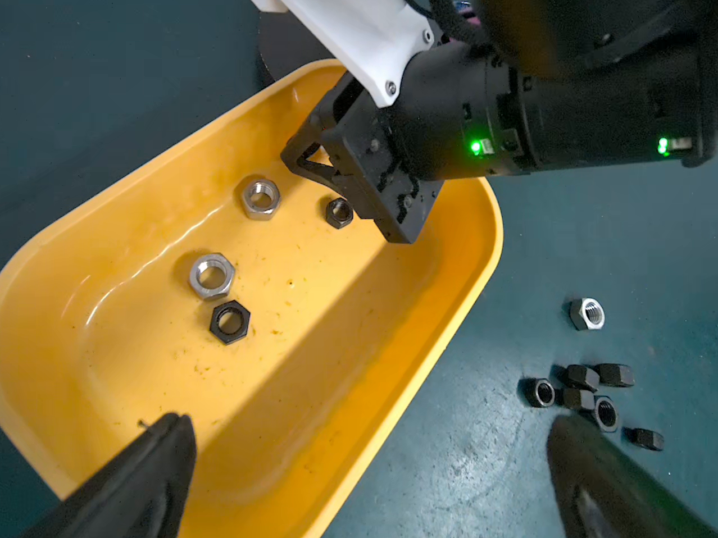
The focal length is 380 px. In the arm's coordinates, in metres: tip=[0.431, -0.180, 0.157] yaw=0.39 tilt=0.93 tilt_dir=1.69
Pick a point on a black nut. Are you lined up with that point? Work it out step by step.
Black nut: at (230, 322)
Going straight down, the gripper lands at: (291, 419)
Error right in the image: about -0.040 m
Error up in the image: about 0.050 m
Image right, in the arm's axes = (cos(yaw), sin(yaw)) = (cos(0.39), sin(0.39)) = (0.925, 0.380)
Image up, in the arm's axes = (-sin(yaw), cos(yaw)) = (-0.380, 0.925)
Move = error right * image right + error up * image up = -0.040 * (0.925, 0.380) + 0.050 * (-0.380, 0.925) = (-0.056, 0.031) m
Goal = tip + move = (0.431, -0.180) + (-0.056, 0.031) = (0.375, -0.149) m
Distance to move = sqrt((-0.056)^2 + 0.031^2) = 0.064 m
Lined up (within 0.02 m)? 0.064 >= 0.02, so no
